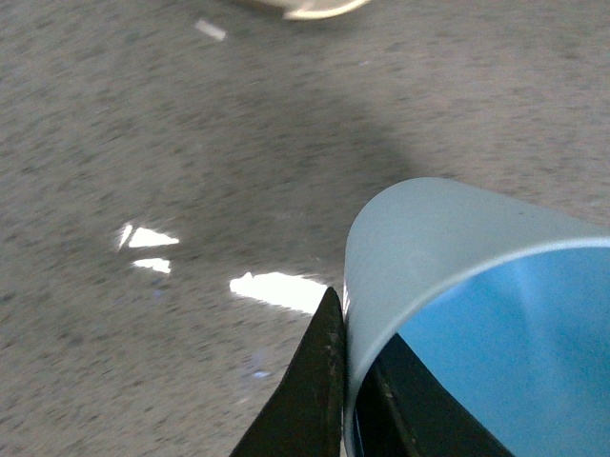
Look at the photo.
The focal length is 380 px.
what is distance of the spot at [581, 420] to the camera 112 mm.
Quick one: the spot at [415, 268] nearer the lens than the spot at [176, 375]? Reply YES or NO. YES.
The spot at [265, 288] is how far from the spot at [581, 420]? 119 mm.
